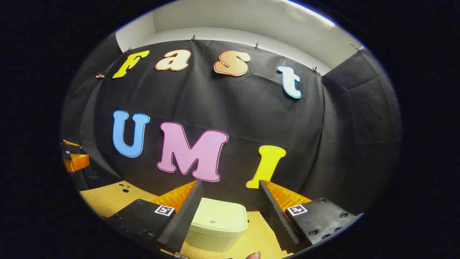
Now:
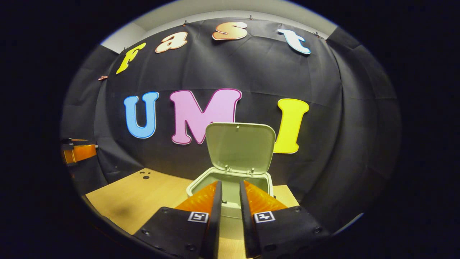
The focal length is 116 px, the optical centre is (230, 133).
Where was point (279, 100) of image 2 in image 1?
[261, 147]
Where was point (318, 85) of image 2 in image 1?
[300, 131]
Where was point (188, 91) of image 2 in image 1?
[179, 125]
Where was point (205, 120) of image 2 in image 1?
[191, 156]
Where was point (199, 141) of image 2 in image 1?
[184, 172]
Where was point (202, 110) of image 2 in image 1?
[190, 147]
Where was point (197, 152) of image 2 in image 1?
[180, 180]
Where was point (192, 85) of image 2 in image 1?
[183, 118]
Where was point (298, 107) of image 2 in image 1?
[276, 153]
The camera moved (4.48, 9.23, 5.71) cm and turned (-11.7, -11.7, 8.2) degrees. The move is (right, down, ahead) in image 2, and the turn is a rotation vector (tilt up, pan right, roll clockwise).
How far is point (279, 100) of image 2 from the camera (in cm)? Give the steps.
Match in image 1: (261, 147)
Lens distortion: too large to triangulate
Estimated depth ≈ 45.0 cm
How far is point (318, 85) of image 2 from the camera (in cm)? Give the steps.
Match in image 1: (300, 131)
Lens distortion: too large to triangulate
Estimated depth ≈ 40.4 cm
